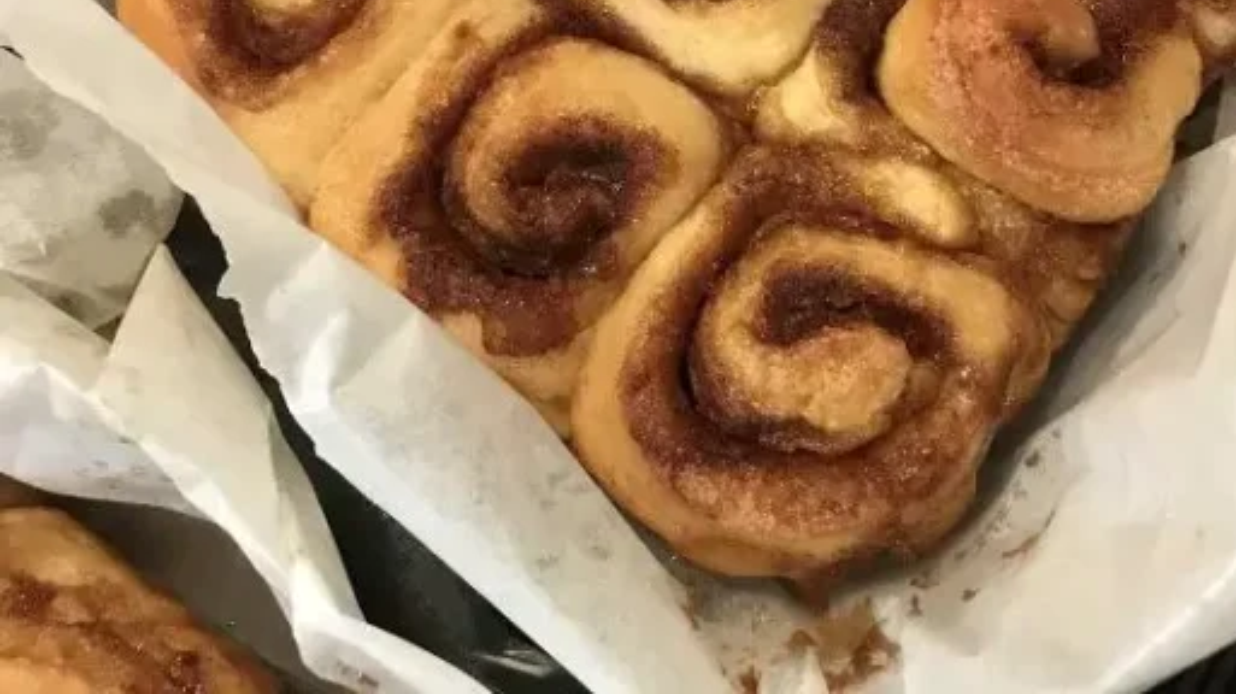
Q1. Tell me the distance from the viewpoint to the cinnamon roll at (801,377). Use metres.
A1. 0.450m

Q2. Is the cinnamon roll at (801,377)'s width under 0.1m?
A2. Yes

